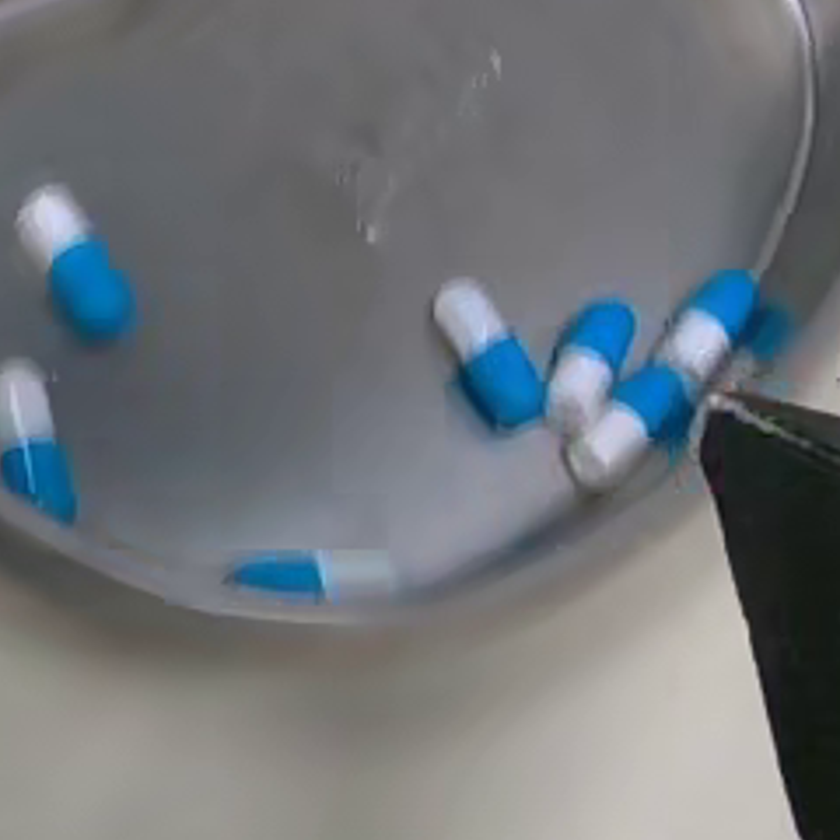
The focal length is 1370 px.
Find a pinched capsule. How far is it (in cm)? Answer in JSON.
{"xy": [505, 386], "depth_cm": 17.5}
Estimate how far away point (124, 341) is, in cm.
16.8
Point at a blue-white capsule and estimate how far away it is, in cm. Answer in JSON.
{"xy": [92, 292], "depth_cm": 16.6}
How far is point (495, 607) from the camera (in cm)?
14.1
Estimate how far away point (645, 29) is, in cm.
21.3
